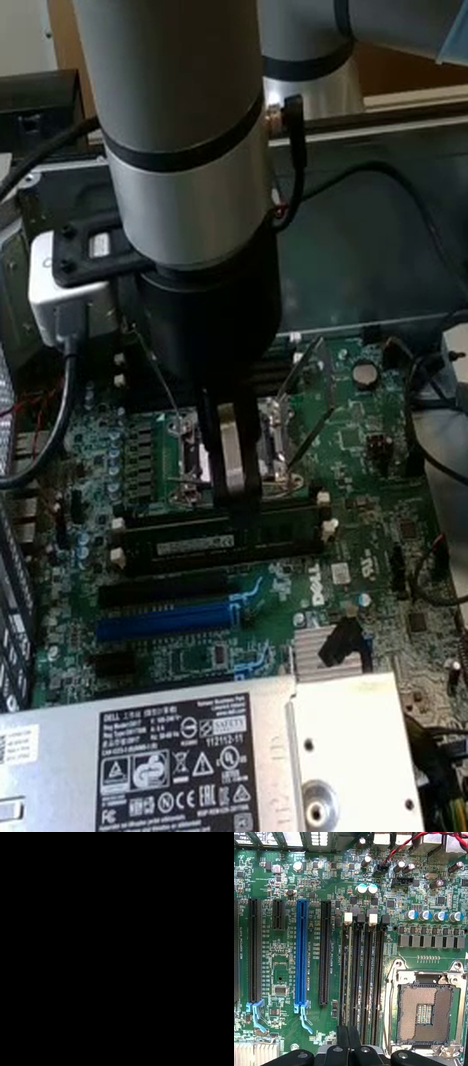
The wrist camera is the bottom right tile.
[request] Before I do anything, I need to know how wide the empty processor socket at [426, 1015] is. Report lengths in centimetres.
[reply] 5.0 centimetres
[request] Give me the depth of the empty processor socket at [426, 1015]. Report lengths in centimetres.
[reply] 20.5 centimetres
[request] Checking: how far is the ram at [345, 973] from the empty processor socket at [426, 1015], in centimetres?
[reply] 8.8 centimetres
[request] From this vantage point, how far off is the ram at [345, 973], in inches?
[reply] 7.8 inches
